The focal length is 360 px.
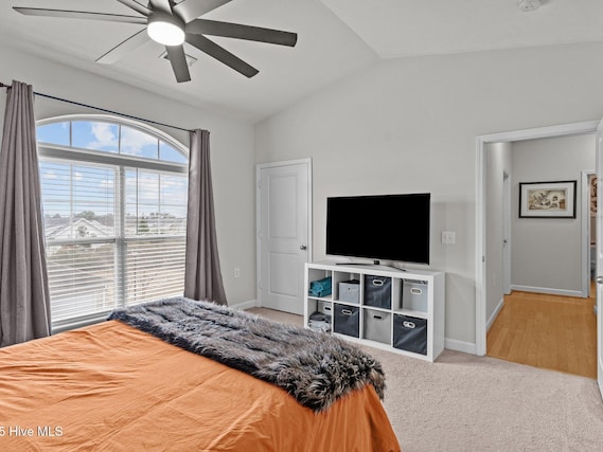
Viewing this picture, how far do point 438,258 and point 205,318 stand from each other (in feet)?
7.78

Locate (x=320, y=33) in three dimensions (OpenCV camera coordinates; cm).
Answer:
(17, -172, 322)

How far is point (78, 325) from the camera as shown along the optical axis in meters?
3.21

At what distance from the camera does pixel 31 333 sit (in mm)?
2746

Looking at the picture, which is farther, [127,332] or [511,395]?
[511,395]

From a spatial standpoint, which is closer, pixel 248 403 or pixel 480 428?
pixel 248 403

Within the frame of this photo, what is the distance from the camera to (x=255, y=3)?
2.71 meters

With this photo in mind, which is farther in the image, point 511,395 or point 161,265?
point 161,265

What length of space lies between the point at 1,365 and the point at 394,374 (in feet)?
8.30

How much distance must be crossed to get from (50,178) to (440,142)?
3474mm

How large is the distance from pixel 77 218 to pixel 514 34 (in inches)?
155

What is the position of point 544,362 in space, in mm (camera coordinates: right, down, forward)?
(2105, 1186, 3115)

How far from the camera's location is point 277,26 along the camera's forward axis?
2.99 m

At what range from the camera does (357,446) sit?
154cm

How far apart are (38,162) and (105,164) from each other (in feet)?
1.97

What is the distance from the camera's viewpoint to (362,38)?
3.29 metres

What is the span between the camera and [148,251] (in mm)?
3782

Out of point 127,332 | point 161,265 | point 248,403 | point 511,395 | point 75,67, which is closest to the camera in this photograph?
point 248,403

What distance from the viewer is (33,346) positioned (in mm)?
1838

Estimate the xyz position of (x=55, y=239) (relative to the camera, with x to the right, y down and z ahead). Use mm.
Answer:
(-2047, 115, 3033)

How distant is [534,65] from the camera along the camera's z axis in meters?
3.02

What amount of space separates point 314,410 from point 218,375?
42cm

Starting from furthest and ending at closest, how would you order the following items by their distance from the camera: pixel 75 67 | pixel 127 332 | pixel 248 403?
1. pixel 75 67
2. pixel 127 332
3. pixel 248 403
